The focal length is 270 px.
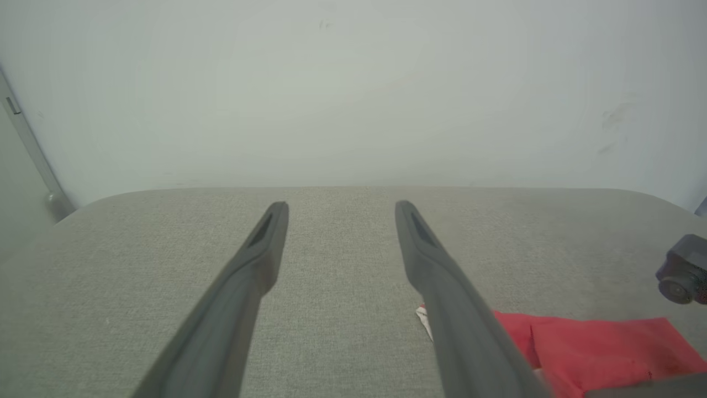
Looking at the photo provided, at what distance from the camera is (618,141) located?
2.251ft

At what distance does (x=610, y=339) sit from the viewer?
0.220 m

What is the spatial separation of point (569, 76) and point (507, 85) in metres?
0.146

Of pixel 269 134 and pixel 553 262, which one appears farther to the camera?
pixel 269 134

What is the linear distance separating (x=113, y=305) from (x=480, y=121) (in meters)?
0.709

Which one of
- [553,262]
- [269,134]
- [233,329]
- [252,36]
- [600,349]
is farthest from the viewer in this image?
[269,134]

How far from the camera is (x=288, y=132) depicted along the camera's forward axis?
0.617m

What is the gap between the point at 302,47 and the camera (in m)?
0.533

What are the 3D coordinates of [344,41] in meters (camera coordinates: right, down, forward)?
(-0.013, -0.293, 0.533)

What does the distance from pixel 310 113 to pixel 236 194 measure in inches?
9.89

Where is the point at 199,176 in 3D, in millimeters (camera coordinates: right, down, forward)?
(-371, -33, 661)

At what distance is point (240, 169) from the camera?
0.658 metres

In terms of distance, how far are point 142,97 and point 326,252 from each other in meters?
0.547

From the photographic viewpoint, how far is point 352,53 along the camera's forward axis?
54.4 cm

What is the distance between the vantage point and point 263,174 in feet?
2.181

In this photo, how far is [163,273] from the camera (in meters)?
0.284

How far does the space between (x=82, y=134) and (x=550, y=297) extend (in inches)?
35.77

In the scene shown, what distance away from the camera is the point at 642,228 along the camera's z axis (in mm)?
388

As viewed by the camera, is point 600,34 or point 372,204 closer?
point 372,204

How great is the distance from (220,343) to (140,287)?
0.940ft

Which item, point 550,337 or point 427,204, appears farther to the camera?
point 427,204

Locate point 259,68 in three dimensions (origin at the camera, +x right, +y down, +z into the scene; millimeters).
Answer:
(-184, -245, 547)

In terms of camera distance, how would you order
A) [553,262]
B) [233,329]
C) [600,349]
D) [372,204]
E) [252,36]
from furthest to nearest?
[252,36], [372,204], [553,262], [600,349], [233,329]
